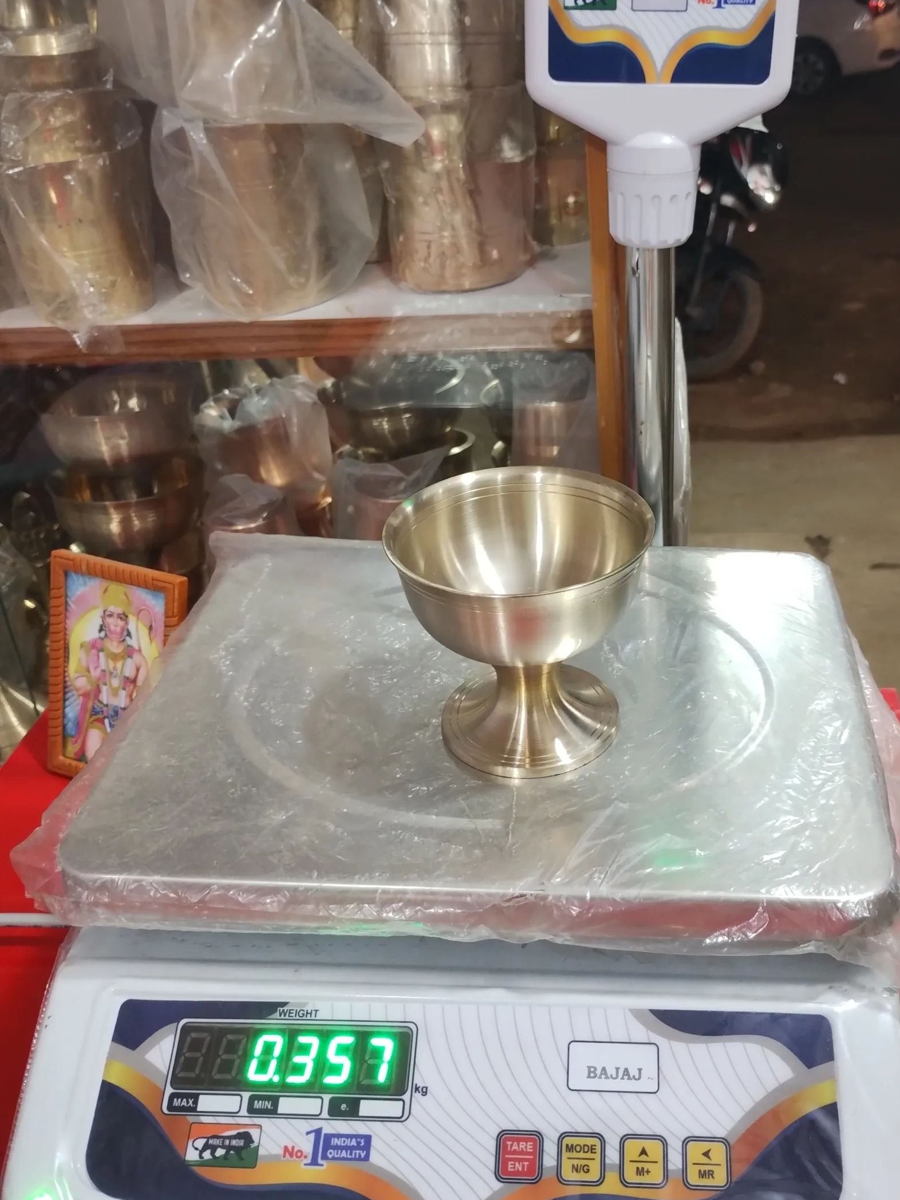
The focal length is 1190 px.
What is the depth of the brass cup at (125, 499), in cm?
96.6
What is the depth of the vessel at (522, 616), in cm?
47.7
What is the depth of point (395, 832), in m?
0.518
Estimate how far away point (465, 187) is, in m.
0.802
